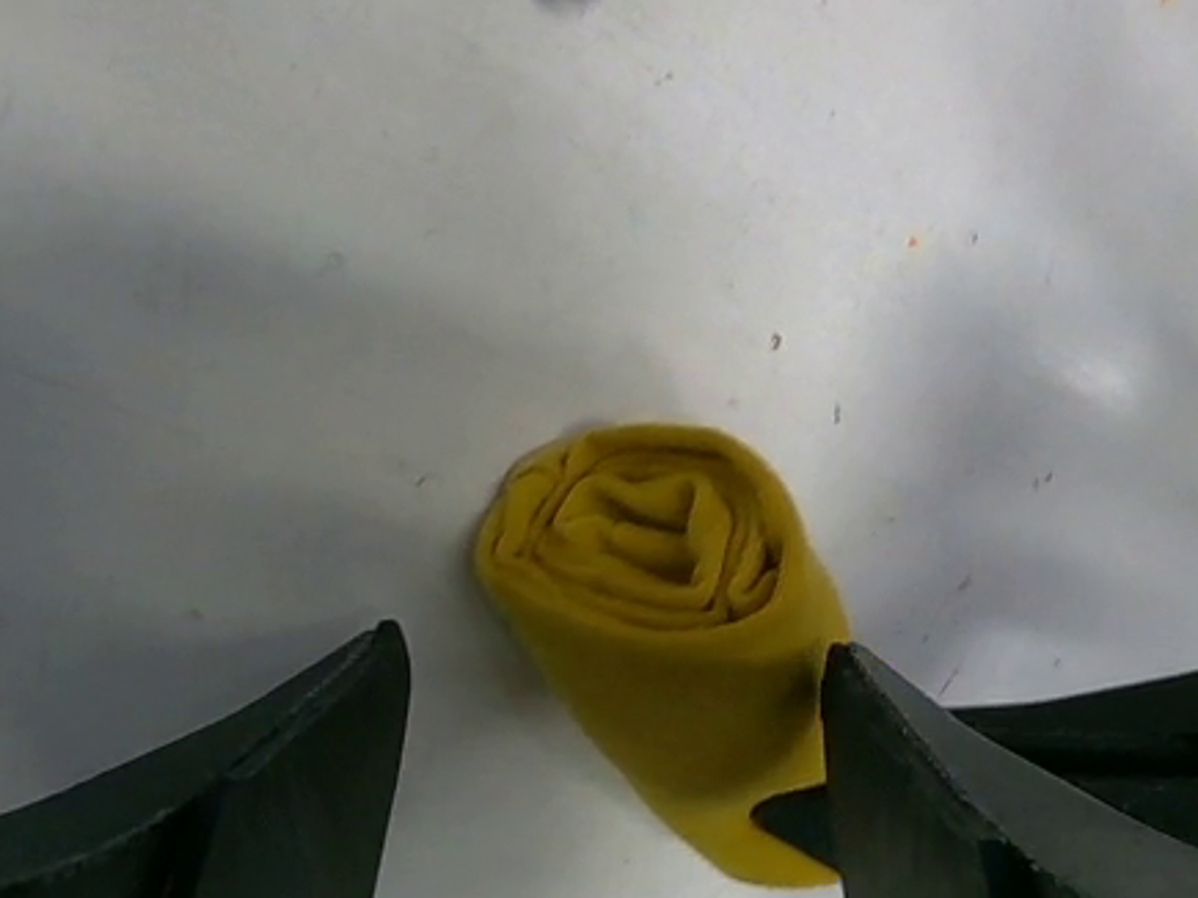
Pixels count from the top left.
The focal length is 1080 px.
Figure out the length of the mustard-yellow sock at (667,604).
That's around 2.7 inches.
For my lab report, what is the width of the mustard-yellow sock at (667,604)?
1.8 inches or so.
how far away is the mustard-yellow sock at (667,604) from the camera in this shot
Close to 6.3 inches.
